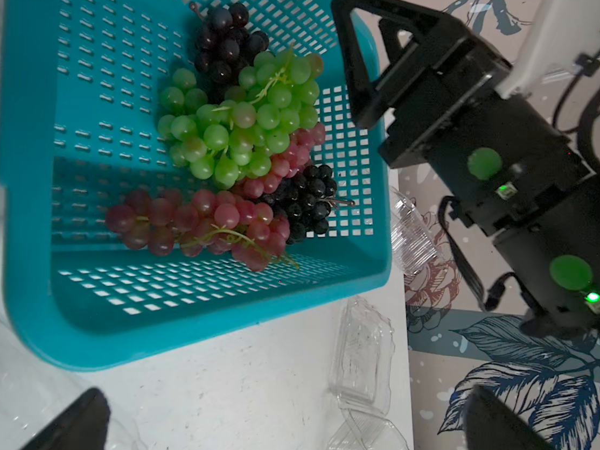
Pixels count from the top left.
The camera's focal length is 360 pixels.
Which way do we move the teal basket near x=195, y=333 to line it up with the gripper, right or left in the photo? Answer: Right
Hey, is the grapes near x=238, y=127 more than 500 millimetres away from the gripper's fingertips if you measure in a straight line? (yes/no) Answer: No
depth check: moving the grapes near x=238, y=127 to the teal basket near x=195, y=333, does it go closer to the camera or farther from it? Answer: Closer
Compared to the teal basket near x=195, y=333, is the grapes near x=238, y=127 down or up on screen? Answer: Up
